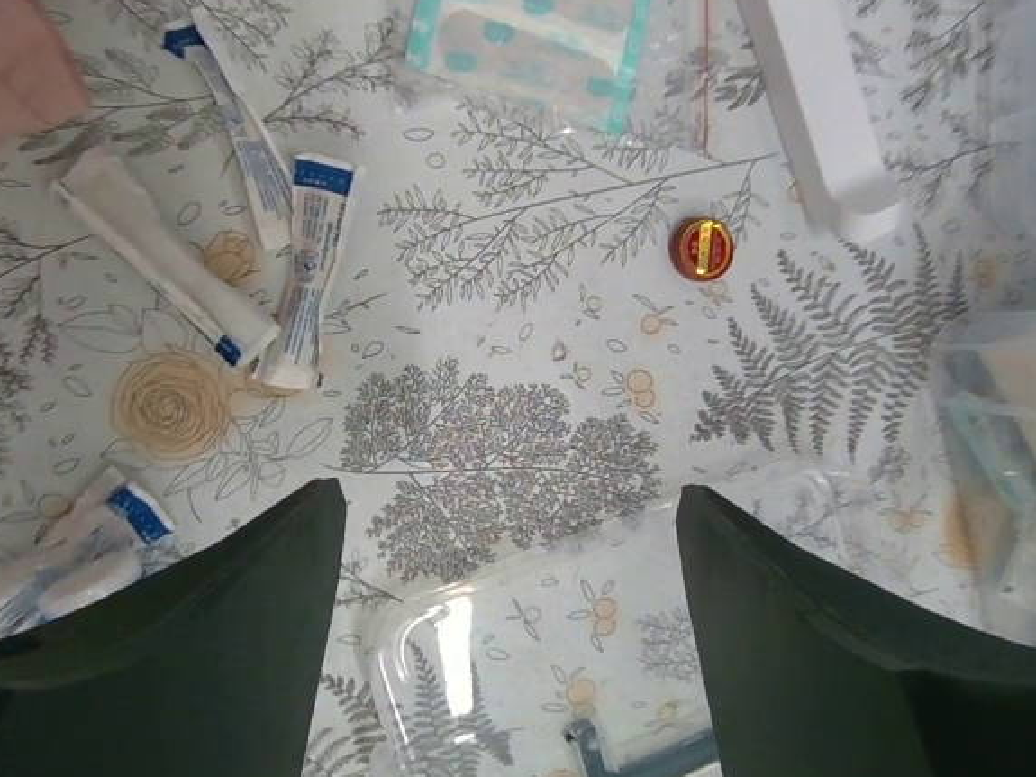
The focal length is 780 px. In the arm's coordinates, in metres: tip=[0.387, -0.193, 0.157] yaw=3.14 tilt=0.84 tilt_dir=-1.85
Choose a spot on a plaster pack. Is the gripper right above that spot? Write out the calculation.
Plaster pack: at (532, 15)
Where the gripper would land: (403, 421)
Error right in the image ≈ 0.050 m
Error up in the image ≈ 0.154 m
Image right, in the arm's axes = (cos(yaw), sin(yaw)) = (cos(3.14), sin(3.14)) = (-1.000, 0.002)
Image up, in the arm's axes = (-sin(yaw), cos(yaw)) = (-0.002, -1.000)
Move = error right × image right + error up × image up = 0.050 × (-1.000, 0.002) + 0.154 × (-0.002, -1.000) = (-0.050, -0.154) m
Target = tip + move = (0.387, -0.193) + (-0.050, -0.154) = (0.337, -0.347) m
Distance to move = √((-0.050)² + (-0.154)²) = 0.162 m
Lined up (within 0.02 m)? 0.162 ≥ 0.02, so no
